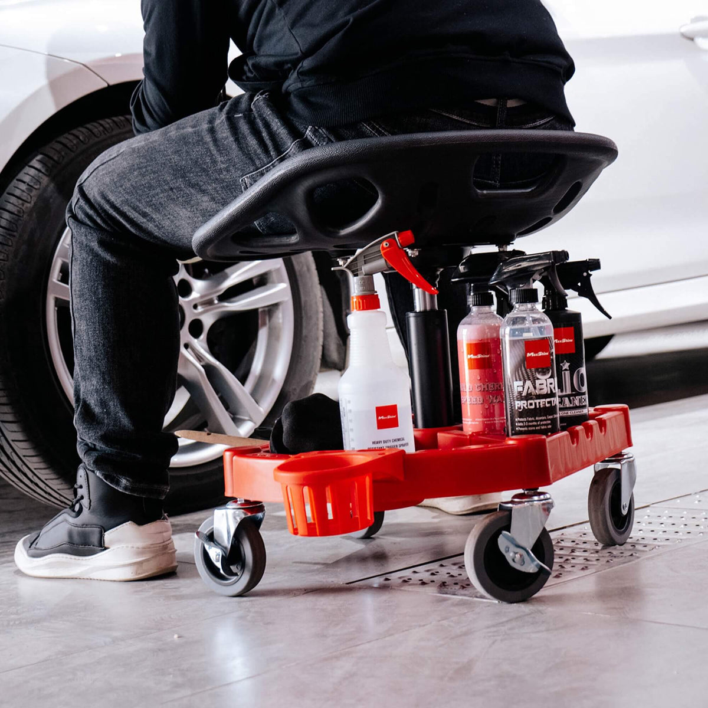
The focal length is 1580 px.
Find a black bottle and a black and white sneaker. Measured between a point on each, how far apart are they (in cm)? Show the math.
Black bottle: pixel (569, 360), depth ≈ 213.8 cm
Black and white sneaker: pixel (101, 537), depth ≈ 224.0 cm
Gap across the image ≈ 69.8 cm
Depth gap = 224.0 − 213.8 = 10.2 cm
Straight-line distance = √(gap across the image² + depth gap²) = √(69.8² + 10.2²) = 70.5 cm
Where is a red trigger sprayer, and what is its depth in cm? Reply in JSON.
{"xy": [371, 354], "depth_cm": 207.1}
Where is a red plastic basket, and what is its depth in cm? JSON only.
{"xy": [327, 492], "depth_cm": 192.1}
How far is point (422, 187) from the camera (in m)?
1.92
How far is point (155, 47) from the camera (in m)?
2.05
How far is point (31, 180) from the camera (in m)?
2.47
